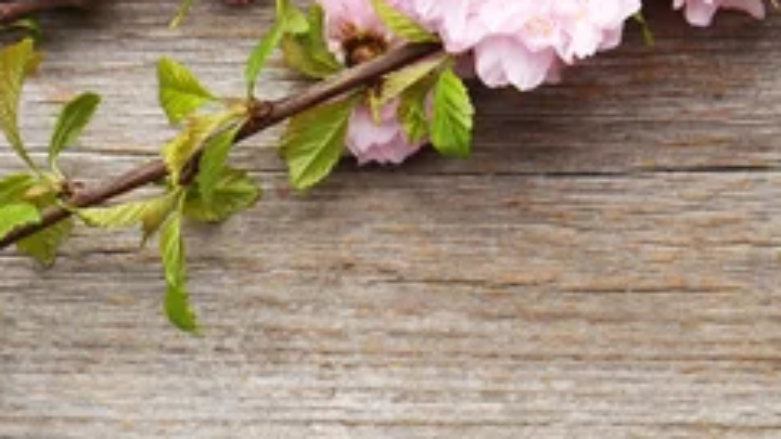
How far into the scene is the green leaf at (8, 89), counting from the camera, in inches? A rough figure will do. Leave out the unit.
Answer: 20
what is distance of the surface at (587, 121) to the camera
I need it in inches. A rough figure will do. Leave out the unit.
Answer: 20
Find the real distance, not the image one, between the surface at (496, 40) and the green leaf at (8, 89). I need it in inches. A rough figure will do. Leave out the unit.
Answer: 3
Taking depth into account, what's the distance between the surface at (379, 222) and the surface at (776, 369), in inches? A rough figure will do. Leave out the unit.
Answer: 3
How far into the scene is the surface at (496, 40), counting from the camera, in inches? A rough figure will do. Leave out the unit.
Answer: 19
